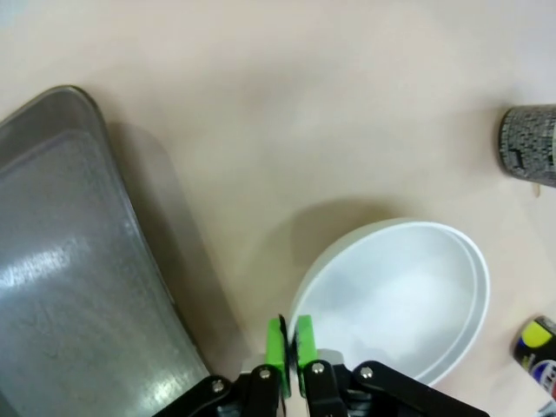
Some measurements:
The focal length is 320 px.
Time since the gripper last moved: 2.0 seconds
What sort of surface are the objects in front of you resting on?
A plain beige surface
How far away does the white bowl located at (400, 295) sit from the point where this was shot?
15.6 cm
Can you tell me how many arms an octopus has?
An octopus has eight arms.
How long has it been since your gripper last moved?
It has been 2.0 seconds since my gripper last moved.
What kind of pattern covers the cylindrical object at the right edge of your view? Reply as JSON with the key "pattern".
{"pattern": "small black and grey speckles"}
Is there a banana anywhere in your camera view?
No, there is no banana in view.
